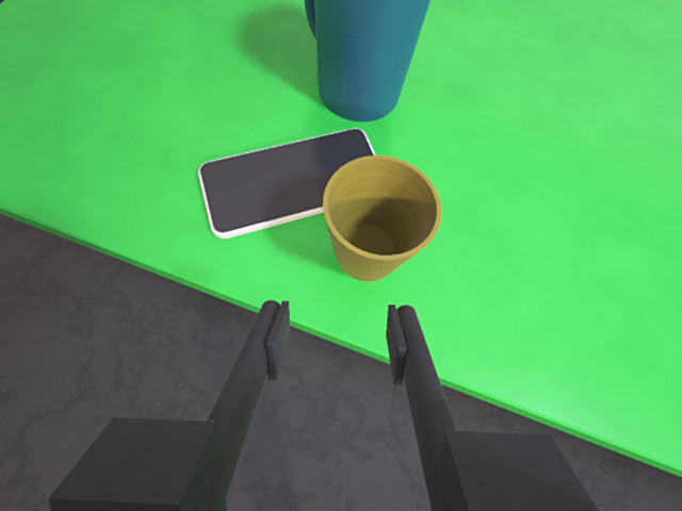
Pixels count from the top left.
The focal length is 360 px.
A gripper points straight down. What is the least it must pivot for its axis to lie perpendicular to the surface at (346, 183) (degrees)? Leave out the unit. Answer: 81
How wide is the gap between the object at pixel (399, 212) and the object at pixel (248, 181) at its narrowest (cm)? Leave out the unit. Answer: 1.8
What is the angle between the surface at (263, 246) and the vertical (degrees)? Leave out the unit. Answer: 90
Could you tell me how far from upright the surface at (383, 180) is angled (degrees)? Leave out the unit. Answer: 9
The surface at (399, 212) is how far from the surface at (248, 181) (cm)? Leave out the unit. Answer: 13.3
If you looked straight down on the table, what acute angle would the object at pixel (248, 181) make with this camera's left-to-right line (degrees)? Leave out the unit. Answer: 19
